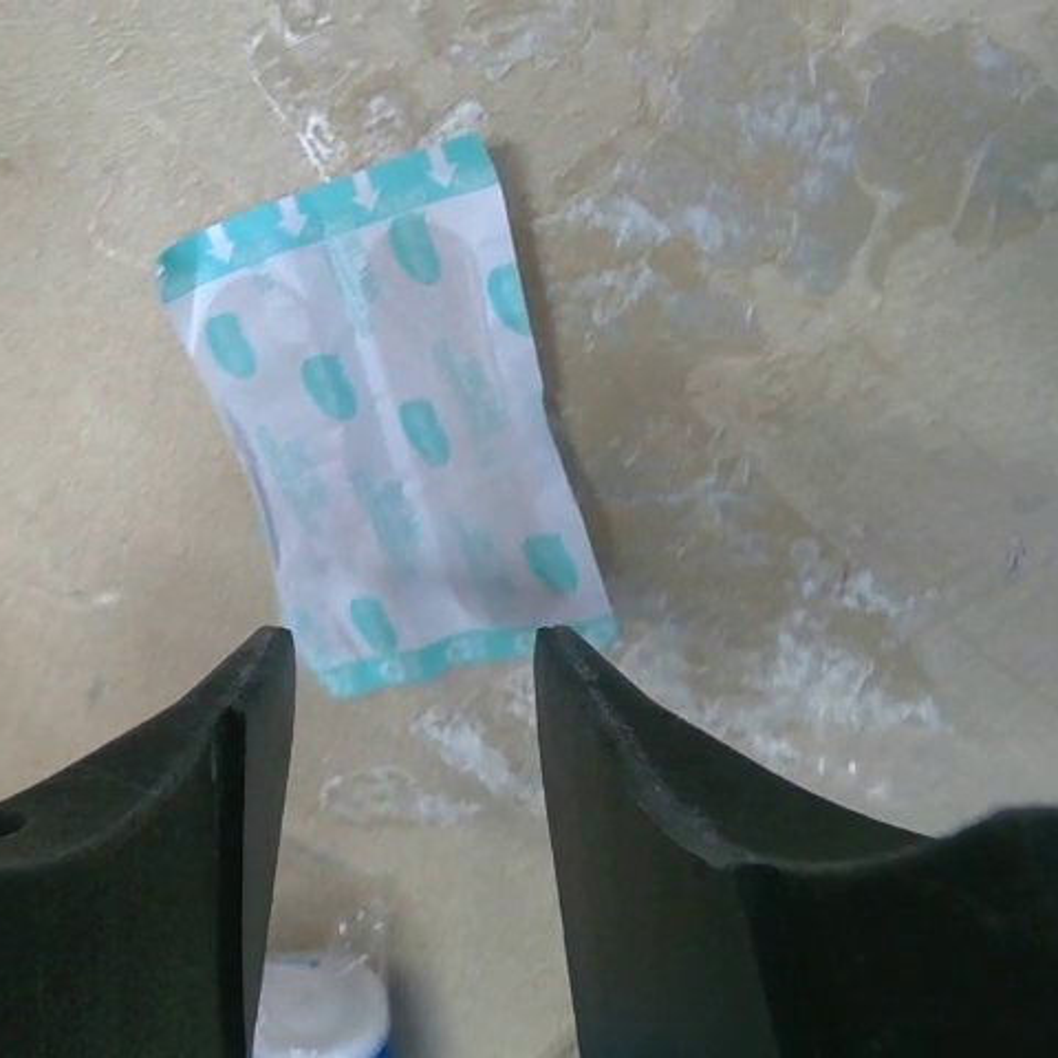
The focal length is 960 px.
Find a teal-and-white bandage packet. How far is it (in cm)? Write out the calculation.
Location: (397, 422)
Opposite edges: (317, 188), (443, 670)
Apparent size = sqrt((443 - 317)^2 + (670 - 188)^2) = 498 px
Real size ≈ 8.7 cm
Distance from the camera = focal length * real size / apparent size = 960 * 8.7 / 498 = 16.8 cm
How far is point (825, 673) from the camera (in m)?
0.165
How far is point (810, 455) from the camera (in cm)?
15.4
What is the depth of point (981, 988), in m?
0.037
